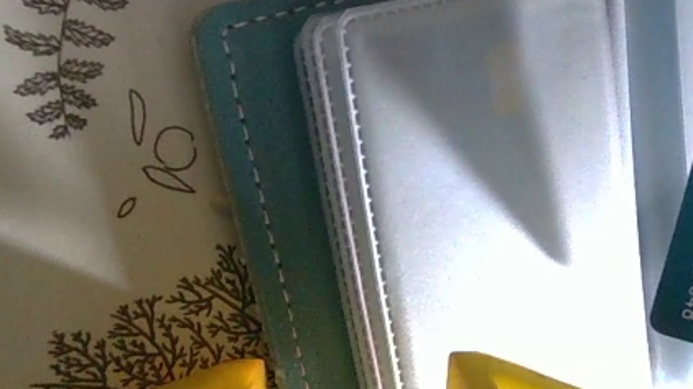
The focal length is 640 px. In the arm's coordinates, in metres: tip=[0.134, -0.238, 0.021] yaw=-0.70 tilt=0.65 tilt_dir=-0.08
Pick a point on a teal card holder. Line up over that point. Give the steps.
Teal card holder: at (246, 252)
Spot straight below the gripper: (348, 380)
Error right in the picture ≈ -0.014 m
Error up in the picture ≈ 0.021 m
Picture right, in the arm's axes = (cos(yaw), sin(yaw)) = (cos(-0.70), sin(-0.70)) = (0.765, -0.644)
Picture up, in the arm's axes = (-sin(yaw), cos(yaw)) = (0.644, 0.765)
Move = error right × picture right + error up × picture up = -0.014 × (0.765, -0.644) + 0.021 × (0.644, 0.765) = (0.003, 0.025) m
Target = tip + move = (0.134, -0.238) + (0.003, 0.025) = (0.137, -0.213) m
Distance to move = √(0.003² + 0.025²) = 0.025 m
Lined up to begin with (within 0.02 m)? 0.025 ≥ 0.02, so no
